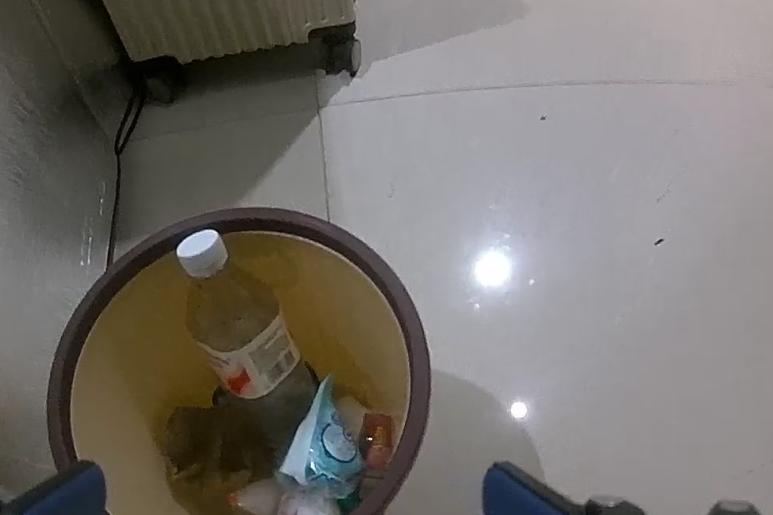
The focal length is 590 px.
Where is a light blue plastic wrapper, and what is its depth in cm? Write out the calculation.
Position in the image: (323, 457)
Edges: (299, 424), (359, 451)
Apparent size = √((359 − 299)² + (451 − 424)²) = 66 px
Real size ≈ 5.3 cm
Depth = focal length × real size / apparent size = 590 × 5.3 / 66 = 47.4 cm
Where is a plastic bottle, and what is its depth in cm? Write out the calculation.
Position in the image: (236, 321)
Edges: (208, 358), (284, 322)
Apparent size = √((284 − 208)² + (358 − 322)²) = 84 px
Real size ≈ 6.3 cm
Depth = focal length × real size / apparent size = 590 × 6.3 / 84 = 44.2 cm
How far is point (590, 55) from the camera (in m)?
0.77
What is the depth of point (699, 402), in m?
0.53
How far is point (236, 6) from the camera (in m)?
0.72
